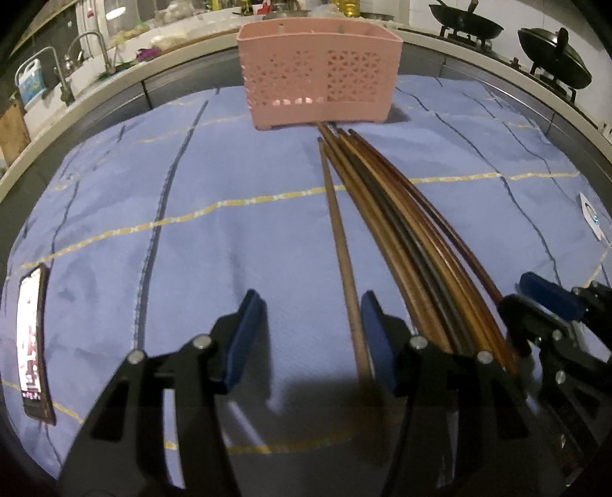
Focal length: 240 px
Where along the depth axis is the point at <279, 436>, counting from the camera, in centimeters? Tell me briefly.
The distance between the lens and the point at <279, 436> is 8.6 centimeters.

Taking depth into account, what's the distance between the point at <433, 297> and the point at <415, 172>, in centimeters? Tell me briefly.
A string stretched from the point at <433, 297> to the point at <415, 172> would measure 11.8 centimeters.

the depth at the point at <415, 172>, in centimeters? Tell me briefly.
Measured from the camera, the point at <415, 172> is 19.0 centimeters away.

